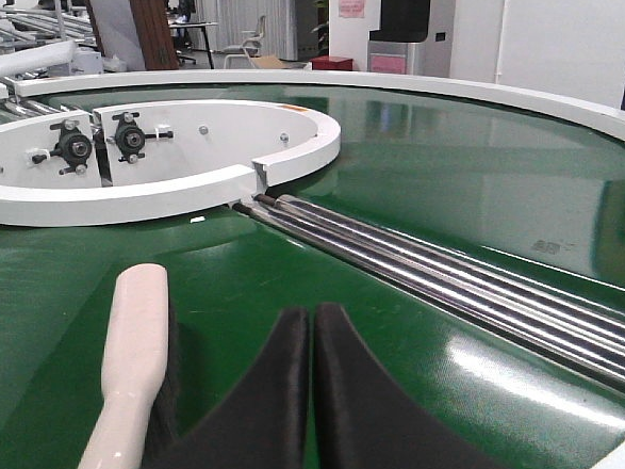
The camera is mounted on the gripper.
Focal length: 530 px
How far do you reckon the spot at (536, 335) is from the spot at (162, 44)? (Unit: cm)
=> approx. 189.2 centimeters
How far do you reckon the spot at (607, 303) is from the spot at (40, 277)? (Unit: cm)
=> approx. 52.2 centimeters
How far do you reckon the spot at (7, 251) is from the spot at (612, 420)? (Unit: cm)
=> approx. 56.9 centimeters
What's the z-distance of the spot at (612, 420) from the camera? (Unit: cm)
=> approx. 33.7 centimeters
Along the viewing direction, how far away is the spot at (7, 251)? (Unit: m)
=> approx. 0.566 meters
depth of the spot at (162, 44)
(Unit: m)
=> approx. 1.971 meters
